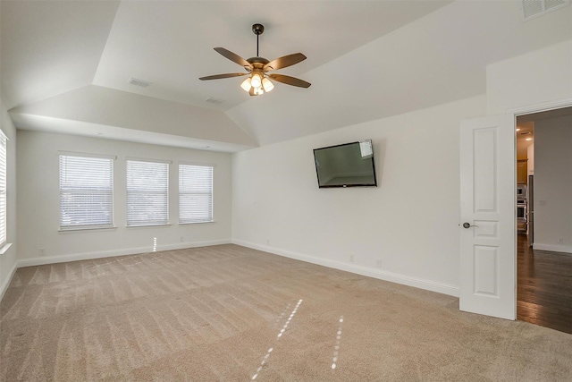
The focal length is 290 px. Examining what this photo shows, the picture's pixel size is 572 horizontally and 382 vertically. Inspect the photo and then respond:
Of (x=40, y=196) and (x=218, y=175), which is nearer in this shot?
(x=40, y=196)

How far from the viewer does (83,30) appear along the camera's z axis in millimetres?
2771

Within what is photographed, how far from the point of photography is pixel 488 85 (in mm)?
3312

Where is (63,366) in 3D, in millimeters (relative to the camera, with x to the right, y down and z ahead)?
(-1725, 1355, 2264)

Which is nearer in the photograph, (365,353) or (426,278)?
(365,353)

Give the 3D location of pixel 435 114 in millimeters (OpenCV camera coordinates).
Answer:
(2105, -1068, 4113)

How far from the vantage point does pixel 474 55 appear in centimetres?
323

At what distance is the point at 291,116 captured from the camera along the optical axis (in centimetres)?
561

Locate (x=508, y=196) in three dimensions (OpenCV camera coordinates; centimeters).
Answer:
(237, 6, 312)

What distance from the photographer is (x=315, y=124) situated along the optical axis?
18.3ft

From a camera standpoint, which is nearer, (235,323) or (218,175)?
(235,323)

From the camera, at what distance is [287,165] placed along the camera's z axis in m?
6.54

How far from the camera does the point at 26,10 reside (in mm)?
2203

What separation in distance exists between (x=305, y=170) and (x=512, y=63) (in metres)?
3.72

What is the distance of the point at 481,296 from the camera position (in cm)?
326

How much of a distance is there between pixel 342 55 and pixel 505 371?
365 centimetres

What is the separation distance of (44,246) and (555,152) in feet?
36.1

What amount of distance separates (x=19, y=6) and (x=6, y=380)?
269 centimetres

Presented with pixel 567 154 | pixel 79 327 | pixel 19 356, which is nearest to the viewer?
pixel 19 356

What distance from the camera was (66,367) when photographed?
2.25 metres

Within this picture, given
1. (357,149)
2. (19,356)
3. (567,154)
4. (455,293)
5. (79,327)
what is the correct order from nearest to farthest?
(19,356)
(79,327)
(455,293)
(357,149)
(567,154)

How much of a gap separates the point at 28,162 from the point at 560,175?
11.1 metres

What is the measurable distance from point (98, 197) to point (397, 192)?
19.7ft
